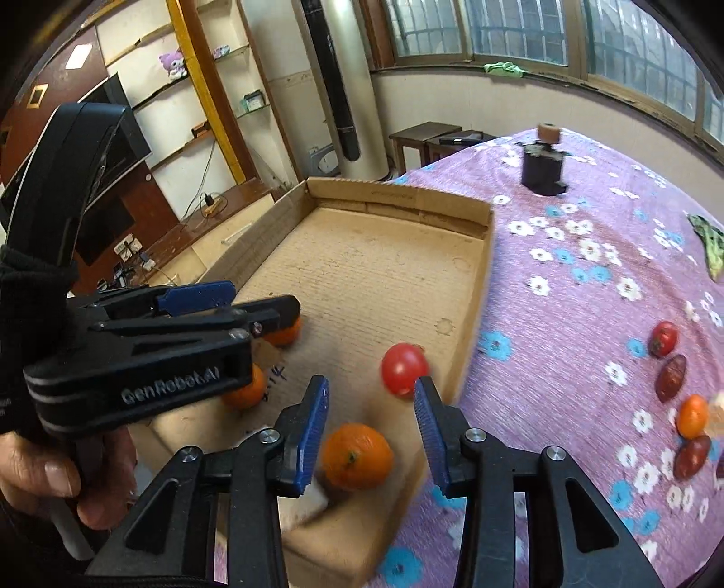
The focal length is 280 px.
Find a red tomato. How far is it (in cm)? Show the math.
Position in the image: (404, 369)
Opposite edges: (387, 390), (419, 346)
Size in pixels = sqrt((419 - 387)^2 + (390 - 346)^2) = 54 px
Physical size ≈ 3.2 cm
Depth = focal length * physical size / size in pixels = 280 * 3.2 / 54 = 16.6 cm
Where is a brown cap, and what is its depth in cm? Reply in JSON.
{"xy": [549, 135], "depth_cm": 23.3}
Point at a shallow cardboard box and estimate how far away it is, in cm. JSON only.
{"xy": [398, 199], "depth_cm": 25.7}
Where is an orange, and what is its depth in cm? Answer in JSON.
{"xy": [357, 456], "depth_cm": 12.0}
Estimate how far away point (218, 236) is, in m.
1.433
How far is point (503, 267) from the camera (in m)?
0.221
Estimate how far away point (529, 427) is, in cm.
13.9
